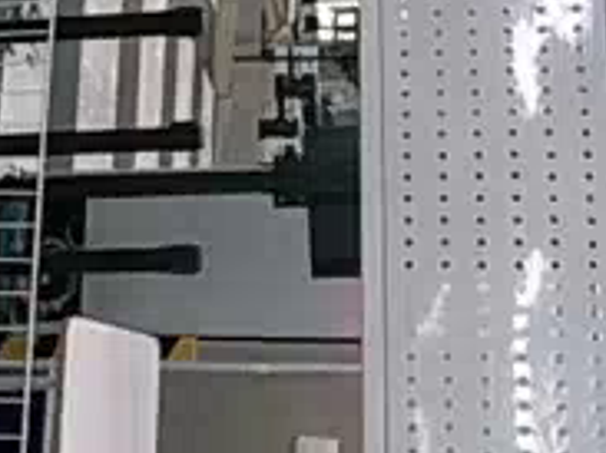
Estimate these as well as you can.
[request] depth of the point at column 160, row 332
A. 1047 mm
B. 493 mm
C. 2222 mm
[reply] C
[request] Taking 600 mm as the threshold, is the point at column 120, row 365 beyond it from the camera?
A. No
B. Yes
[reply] B
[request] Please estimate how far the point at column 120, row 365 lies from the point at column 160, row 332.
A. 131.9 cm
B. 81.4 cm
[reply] B
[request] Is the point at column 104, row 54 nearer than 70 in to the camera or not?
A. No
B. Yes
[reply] A
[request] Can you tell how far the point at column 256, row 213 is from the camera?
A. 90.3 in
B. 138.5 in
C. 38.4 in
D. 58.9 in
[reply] A
